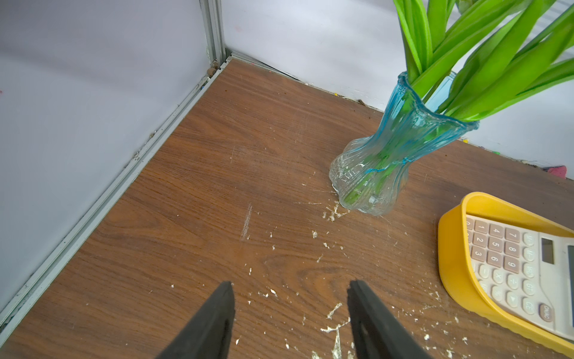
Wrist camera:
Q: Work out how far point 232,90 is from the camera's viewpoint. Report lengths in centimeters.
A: 42.5
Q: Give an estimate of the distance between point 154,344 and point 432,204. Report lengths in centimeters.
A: 45.3
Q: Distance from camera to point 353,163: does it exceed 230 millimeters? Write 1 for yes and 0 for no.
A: 1
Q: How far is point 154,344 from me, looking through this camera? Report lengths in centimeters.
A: 22.1
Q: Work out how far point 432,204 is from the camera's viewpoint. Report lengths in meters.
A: 0.366
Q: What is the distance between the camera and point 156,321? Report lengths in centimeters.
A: 23.1
